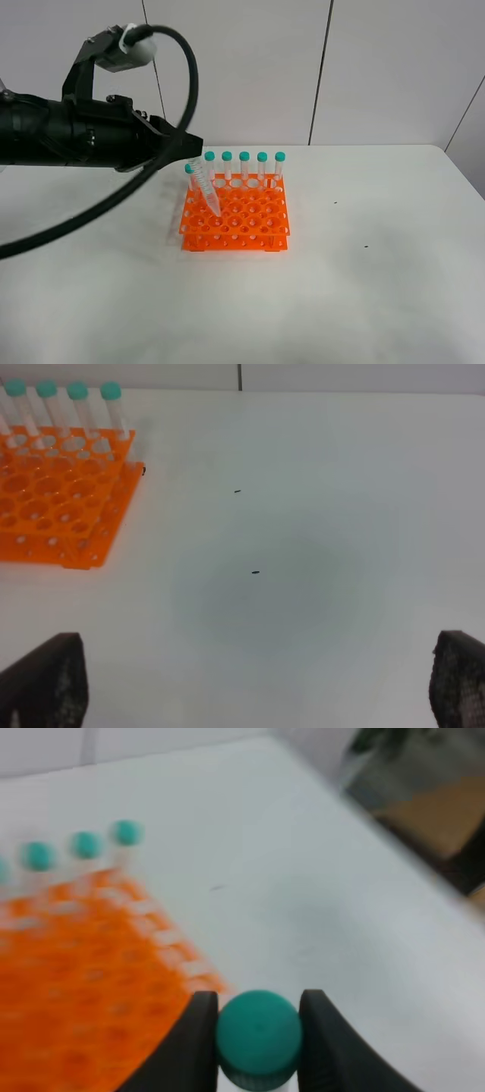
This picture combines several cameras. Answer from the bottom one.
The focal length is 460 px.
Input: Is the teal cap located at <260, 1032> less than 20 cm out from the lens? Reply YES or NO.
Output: YES
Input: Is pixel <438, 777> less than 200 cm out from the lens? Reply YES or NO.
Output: NO
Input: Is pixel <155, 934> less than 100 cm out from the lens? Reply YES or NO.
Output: YES
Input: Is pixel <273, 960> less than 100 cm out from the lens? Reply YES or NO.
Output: YES
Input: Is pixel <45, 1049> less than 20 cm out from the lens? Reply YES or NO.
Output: NO
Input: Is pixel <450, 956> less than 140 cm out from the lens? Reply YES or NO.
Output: YES
